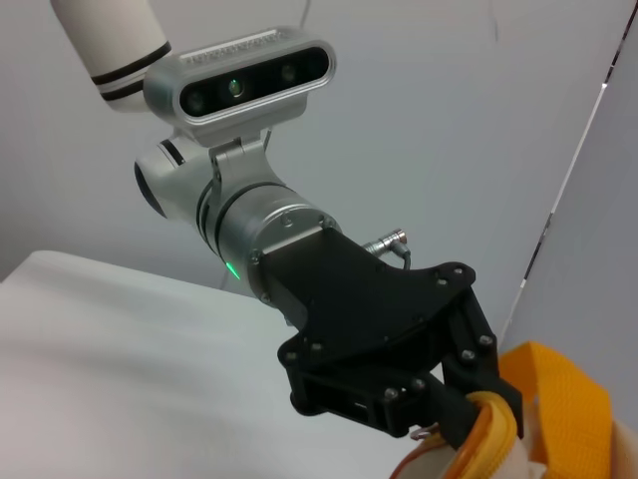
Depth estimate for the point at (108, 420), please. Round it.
49 centimeters
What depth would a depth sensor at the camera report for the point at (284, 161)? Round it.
83 centimeters
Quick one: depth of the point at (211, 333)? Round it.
70 centimeters
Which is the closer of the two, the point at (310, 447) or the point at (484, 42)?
The point at (310, 447)
